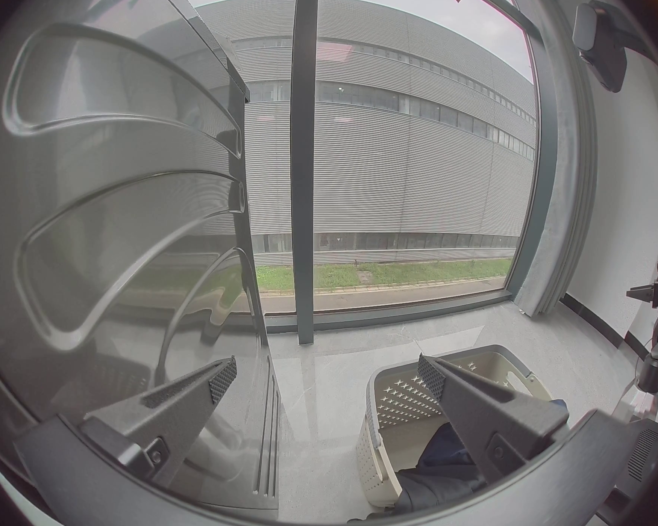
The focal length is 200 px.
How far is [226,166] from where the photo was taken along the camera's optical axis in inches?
8.25

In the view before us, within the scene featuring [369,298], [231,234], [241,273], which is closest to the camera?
[231,234]

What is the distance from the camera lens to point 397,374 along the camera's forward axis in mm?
344

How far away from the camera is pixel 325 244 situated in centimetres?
81.4

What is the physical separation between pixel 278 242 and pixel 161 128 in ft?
2.159

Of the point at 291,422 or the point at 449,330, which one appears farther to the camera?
the point at 449,330

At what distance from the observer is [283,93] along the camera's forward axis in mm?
506

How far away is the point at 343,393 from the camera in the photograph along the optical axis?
0.608 metres

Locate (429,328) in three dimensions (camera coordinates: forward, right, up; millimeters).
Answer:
(909, 513, -336)

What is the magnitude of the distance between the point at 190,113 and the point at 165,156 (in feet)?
0.182

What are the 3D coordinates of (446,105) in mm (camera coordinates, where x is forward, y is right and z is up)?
(629, 522, 688)

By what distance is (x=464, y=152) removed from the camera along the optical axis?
73.1cm

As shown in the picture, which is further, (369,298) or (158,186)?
(369,298)

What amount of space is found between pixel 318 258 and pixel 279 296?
0.812ft

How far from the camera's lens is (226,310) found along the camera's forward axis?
0.694ft

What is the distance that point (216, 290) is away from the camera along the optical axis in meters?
0.189

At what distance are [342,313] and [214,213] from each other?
84.1 centimetres

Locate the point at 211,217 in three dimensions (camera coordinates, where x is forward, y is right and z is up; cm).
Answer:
(17.8, -12.0, 4.7)

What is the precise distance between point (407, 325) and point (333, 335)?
1.263ft

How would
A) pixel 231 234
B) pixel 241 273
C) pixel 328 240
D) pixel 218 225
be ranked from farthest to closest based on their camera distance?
1. pixel 328 240
2. pixel 241 273
3. pixel 231 234
4. pixel 218 225

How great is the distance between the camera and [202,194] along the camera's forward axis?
0.157m

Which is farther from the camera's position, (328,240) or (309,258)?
(328,240)

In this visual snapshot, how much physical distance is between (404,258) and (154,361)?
0.950m
